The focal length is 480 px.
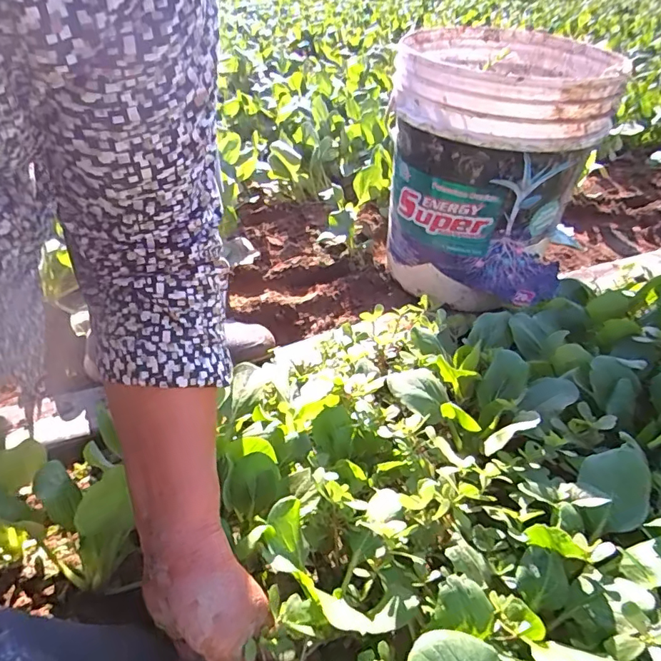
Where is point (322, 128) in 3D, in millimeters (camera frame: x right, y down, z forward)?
(-19, -459, 1093)

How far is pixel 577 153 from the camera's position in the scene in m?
0.645

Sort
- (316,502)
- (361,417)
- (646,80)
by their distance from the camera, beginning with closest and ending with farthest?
(316,502)
(361,417)
(646,80)

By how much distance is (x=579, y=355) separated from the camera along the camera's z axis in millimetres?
540

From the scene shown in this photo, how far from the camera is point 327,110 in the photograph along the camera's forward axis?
3.814 feet

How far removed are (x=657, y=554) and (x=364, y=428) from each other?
0.253 meters

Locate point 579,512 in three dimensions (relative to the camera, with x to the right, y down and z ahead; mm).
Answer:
(210, 154, 405)

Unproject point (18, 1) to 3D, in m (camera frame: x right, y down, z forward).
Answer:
(-0.117, -0.123, 0.179)

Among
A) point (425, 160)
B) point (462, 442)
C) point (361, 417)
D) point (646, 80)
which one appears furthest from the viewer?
point (646, 80)

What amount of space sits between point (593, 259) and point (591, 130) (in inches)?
15.84

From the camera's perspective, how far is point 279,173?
999mm

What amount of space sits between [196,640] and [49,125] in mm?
308

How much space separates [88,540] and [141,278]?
9.14 inches

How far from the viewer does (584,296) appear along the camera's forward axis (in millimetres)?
681

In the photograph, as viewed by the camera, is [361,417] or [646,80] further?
[646,80]

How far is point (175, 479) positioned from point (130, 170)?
200 millimetres

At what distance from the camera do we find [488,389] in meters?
0.534

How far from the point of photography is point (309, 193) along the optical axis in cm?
105.5

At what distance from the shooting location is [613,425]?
0.461 m

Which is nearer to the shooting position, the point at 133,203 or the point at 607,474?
the point at 133,203

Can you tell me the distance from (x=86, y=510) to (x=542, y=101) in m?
0.646

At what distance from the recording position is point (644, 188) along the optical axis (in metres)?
1.172

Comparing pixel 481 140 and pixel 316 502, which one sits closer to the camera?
pixel 316 502
